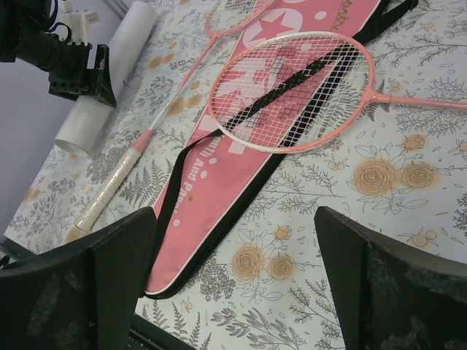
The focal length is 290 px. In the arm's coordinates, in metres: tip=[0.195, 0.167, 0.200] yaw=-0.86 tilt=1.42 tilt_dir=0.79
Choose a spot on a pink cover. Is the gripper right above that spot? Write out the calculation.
Pink cover: pixel (209, 181)
Where the gripper would land: (325, 276)
Error right in the picture: about -0.131 m
Error up in the picture: about 0.136 m
Picture right, in the arm's axes = (cos(yaw), sin(yaw)) = (cos(-0.86), sin(-0.86)) = (0.652, -0.758)
Picture up, in the arm's axes = (-sin(yaw), cos(yaw)) = (0.758, 0.652)
Move = error right * picture right + error up * picture up = -0.131 * (0.652, -0.758) + 0.136 * (0.758, 0.652) = (0.018, 0.188) m
New position = tip + move = (0.195, 0.167) + (0.018, 0.188) = (0.213, 0.355) m
Length of the move = sqrt(0.018^2 + 0.188^2) = 0.189 m
Lined up (within 0.02 m)? 0.189 >= 0.02, so no
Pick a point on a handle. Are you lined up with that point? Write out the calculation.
Handle: pixel (88, 216)
Where the gripper would land: (325, 276)
Error right in the picture: about -0.372 m
Error up in the picture: about 0.132 m
Picture right, in the arm's axes = (cos(yaw), sin(yaw)) = (cos(-0.86), sin(-0.86)) = (0.652, -0.758)
Picture up, in the arm's axes = (-sin(yaw), cos(yaw)) = (0.758, 0.652)
Move = error right * picture right + error up * picture up = -0.372 * (0.652, -0.758) + 0.132 * (0.758, 0.652) = (-0.142, 0.368) m
New position = tip + move = (0.195, 0.167) + (-0.142, 0.368) = (0.053, 0.535) m
Length of the move = sqrt((-0.142)^2 + 0.368^2) = 0.394 m
Lined up (within 0.02 m)? 0.394 >= 0.02, so no
